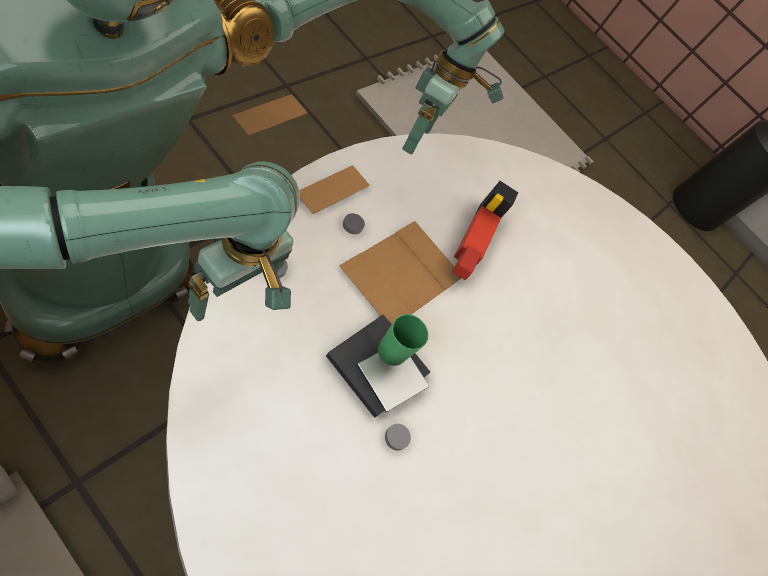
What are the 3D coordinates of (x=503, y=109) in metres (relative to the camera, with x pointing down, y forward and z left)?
(-0.834, 2.726, -0.558)

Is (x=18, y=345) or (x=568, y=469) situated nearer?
(x=568, y=469)

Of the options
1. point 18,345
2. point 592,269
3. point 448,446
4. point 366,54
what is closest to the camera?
point 448,446

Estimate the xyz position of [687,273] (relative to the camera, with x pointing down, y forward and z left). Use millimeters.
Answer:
(-37, 1497, -778)

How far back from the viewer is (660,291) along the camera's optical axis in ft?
4.689

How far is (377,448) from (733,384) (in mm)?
909

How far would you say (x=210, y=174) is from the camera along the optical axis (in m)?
2.030

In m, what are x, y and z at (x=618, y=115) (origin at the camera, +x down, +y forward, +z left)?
(-0.913, 3.089, -1.241)

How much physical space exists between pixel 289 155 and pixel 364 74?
62.5cm

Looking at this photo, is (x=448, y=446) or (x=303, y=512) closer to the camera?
(x=303, y=512)

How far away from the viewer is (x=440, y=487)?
100.0cm

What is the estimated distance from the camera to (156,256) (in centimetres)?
145.9

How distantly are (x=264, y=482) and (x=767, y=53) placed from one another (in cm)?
319.4

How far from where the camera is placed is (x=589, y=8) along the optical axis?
11.032 feet

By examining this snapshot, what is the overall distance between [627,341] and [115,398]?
4.321 ft

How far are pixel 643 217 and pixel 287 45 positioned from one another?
1659 millimetres

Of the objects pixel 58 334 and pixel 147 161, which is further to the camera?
pixel 58 334

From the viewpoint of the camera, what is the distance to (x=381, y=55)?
2649 mm

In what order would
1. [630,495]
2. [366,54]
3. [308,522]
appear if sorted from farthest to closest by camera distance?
[366,54]
[630,495]
[308,522]

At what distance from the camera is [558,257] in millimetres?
1362

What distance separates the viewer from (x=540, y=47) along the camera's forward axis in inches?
123.53

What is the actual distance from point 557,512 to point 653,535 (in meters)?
0.209

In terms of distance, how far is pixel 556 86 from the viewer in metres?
3.016
